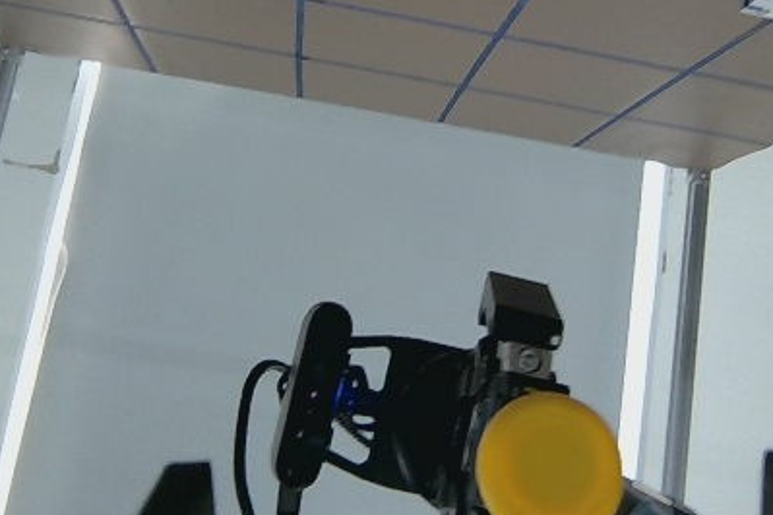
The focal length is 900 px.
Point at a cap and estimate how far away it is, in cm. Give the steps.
Position in the image: (556, 438)
Endpoints: (477, 469), (620, 469)
Size in the image = 620 - 477 = 143 px
Physical size ≈ 3.8 cm
Depth = focal length * physical size / size in the image = 900 * 3.8 / 143 = 23.9 cm
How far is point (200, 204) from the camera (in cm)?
258.4
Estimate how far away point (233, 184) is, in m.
2.603
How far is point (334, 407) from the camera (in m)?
0.427
